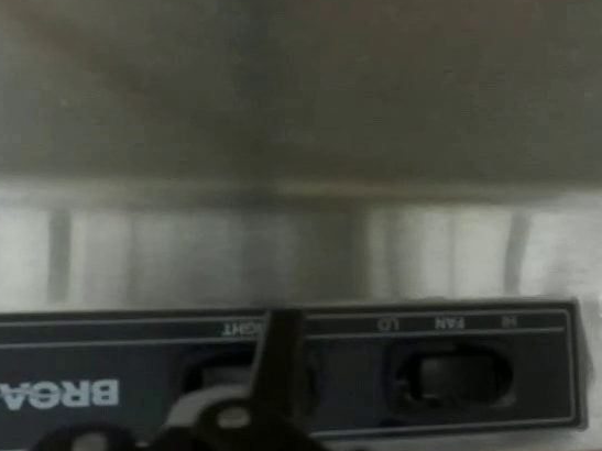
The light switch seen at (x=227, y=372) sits 171mm from the camera.
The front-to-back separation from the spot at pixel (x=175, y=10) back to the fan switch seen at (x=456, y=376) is 50mm.
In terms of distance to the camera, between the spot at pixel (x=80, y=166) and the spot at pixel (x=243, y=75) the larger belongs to the spot at pixel (x=80, y=166).
